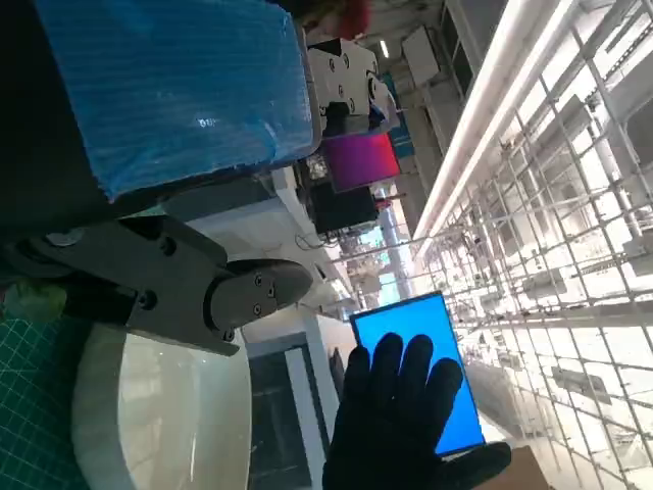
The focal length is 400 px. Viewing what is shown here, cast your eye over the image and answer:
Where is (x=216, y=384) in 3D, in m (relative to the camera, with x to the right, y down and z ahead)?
(-0.126, 0.159, 0.463)

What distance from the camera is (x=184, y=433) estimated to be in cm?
39.1

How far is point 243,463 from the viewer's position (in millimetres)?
408

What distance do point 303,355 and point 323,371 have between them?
0.107 meters

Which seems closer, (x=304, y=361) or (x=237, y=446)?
(x=237, y=446)

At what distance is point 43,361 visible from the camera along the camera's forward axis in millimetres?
248

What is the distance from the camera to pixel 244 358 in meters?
0.481

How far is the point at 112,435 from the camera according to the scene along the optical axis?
0.736 ft

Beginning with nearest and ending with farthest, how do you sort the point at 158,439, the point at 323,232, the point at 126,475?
the point at 126,475, the point at 158,439, the point at 323,232

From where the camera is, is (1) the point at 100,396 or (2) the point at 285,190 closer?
(1) the point at 100,396

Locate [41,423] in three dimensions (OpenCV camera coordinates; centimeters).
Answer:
(-16.7, 10.4, 23.4)

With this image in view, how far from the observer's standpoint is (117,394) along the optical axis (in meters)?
0.232

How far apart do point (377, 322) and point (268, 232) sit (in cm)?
95.5

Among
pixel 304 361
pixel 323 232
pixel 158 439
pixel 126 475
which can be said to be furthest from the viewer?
pixel 323 232

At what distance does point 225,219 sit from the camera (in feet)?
6.028

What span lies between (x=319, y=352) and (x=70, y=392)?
3.670 feet

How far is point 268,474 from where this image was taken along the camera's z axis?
1439mm

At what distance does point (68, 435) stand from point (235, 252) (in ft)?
6.856

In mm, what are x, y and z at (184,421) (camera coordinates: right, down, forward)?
(-141, 174, 398)

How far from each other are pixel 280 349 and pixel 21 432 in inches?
51.05

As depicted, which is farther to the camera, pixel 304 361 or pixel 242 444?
pixel 304 361

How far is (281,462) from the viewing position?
4.706 feet
